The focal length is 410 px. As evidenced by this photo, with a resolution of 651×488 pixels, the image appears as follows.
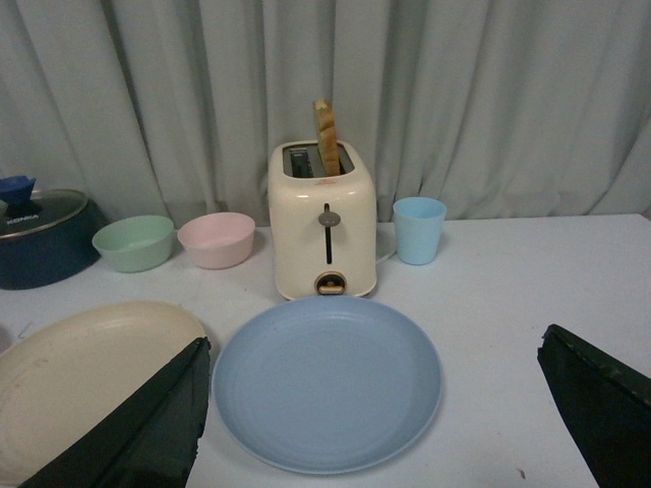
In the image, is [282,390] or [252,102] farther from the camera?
[252,102]

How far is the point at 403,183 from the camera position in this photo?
671mm

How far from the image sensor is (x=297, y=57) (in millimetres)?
557

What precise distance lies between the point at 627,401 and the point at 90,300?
615 millimetres

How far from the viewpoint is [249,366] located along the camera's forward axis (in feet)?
1.402

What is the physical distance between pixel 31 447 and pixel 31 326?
0.204m

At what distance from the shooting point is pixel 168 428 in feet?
0.254

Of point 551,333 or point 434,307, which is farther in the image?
point 434,307

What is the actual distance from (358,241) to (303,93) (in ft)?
0.820

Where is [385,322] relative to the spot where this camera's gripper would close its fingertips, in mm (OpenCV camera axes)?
(60, 63, 369)

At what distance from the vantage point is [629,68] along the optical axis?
0.583 metres

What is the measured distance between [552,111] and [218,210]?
1.829 feet

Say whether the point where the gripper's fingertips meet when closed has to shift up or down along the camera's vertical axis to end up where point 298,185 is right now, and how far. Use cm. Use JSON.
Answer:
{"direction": "up", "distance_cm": 9.5}

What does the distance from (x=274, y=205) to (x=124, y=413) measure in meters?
0.413

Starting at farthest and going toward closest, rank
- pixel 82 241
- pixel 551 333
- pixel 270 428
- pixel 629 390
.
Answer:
pixel 82 241 → pixel 270 428 → pixel 551 333 → pixel 629 390

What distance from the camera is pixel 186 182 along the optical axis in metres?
0.670

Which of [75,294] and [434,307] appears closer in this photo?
[434,307]

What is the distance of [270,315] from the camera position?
1.552 ft

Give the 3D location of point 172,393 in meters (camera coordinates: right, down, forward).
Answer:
(-0.030, 0.028, 0.079)

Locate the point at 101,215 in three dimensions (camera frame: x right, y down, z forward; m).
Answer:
(-0.385, -0.058, 0.690)

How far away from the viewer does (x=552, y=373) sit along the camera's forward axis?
9.5 cm

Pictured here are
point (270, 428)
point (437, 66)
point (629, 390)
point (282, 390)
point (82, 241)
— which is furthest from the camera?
point (82, 241)

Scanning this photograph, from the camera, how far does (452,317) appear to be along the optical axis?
0.506 m

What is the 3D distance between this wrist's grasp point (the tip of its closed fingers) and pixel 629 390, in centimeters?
5.5

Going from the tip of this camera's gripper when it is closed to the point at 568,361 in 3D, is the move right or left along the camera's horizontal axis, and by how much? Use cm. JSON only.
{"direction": "right", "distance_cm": 4.6}

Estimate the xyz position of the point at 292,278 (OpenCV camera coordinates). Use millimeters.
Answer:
(-41, 36, 499)
